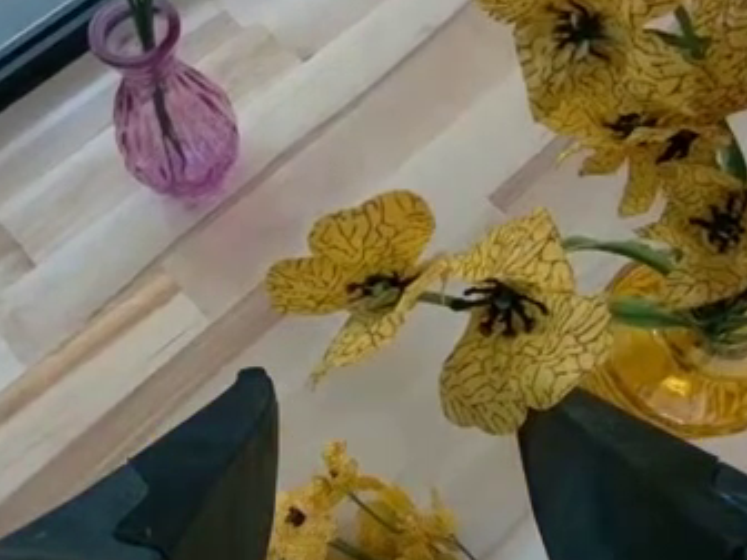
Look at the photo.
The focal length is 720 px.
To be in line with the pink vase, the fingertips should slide 3.3 inches to the left.
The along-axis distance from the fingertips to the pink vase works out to 9.2 inches.
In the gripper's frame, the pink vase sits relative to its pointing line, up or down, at 0.5 inches up.
